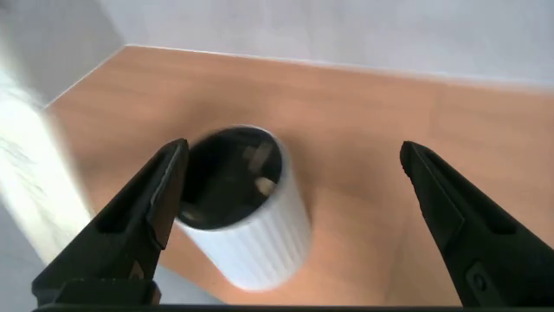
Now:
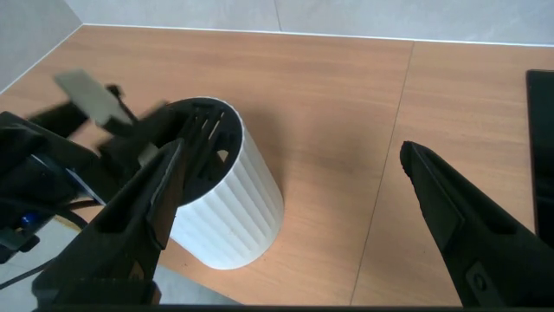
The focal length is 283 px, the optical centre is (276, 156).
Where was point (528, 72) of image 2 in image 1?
out of view
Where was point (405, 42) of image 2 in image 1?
[434, 77]
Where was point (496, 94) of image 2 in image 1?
[528, 134]
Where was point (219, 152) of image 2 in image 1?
[259, 180]
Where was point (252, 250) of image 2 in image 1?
[279, 274]
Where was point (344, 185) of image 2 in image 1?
[372, 215]
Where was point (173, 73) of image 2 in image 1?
[207, 94]
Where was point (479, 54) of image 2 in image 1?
[510, 92]
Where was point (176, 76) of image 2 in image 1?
[209, 98]
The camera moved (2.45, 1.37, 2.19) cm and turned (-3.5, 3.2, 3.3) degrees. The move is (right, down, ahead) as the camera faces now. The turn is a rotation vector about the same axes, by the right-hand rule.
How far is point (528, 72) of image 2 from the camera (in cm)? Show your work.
Same point in image 1: out of view, so can't triangulate
Estimated depth ≈ 48.2 cm
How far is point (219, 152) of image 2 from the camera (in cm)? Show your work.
Same point in image 1: (259, 180)
Lens distortion: small
With the camera's turn undone = (259, 180) rotated by (3.5, -3.2, -3.3) degrees = (244, 164)
Parallax in x = 244 - 219 = 25 px
Pixels from centre = 244 - 276 = -32 px
Depth = (focal length × move right - pixels from centre × move ahead) / parallax = (283 × 2.45 - (-32) × 2.19) / 25 = (693.35 - (-70.08)) / 25 = 763.43 / 25 = 30.5 cm
